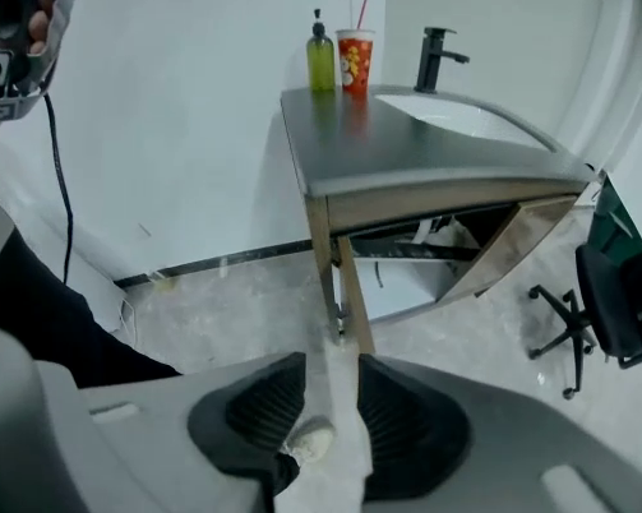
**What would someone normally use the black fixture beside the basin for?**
Running water into the sink

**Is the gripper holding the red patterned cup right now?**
No, it isn't.

**Give me the depth of the spot at [241, 260]. (Unit: centimeters) Reply in plain English.**
The spot at [241, 260] lies at roughly 97.5 cm from the camera.

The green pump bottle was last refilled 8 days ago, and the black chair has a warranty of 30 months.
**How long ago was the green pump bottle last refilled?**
The green pump bottle was last refilled 8 days ago.

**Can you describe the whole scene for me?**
A gripper with dark ribbed jaws points down toward a sink cabinet with a grey countertop and an open door. A green pump bottle and a red patterned cup with a straw stand on the counter near a black faucet. The walls are white, the floor is pale grey, and a black wheeled chair is on the right.

**What's the distance to the counter near [430, 165] from the camera position in centimeters? Reply in plain English.**
The depth of the counter near [430, 165] is 15.4 cm.

